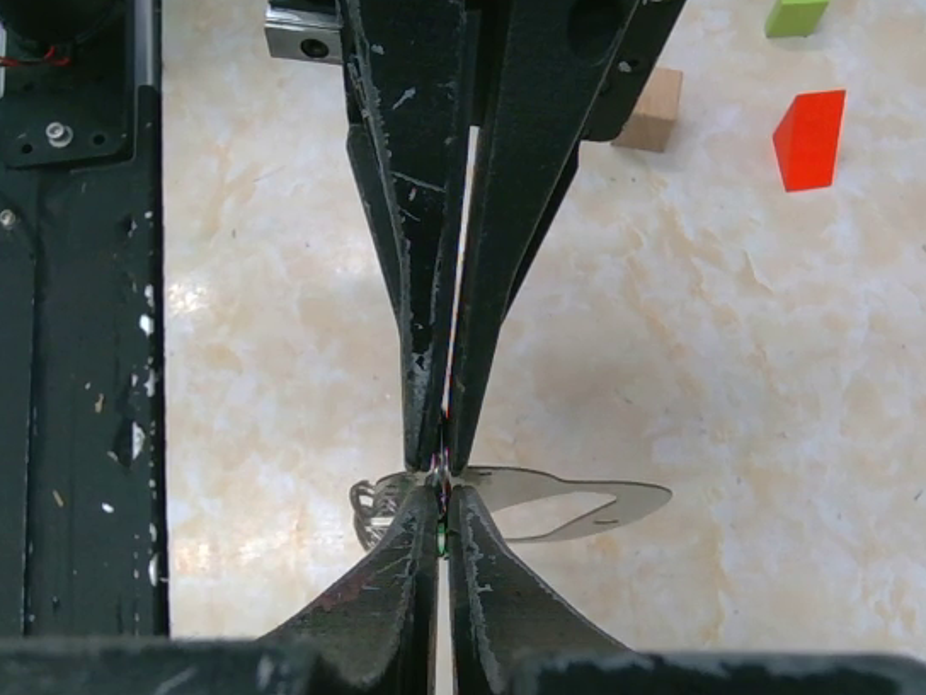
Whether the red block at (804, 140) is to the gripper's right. Yes.
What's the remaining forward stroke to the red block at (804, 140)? 26.4 centimetres.
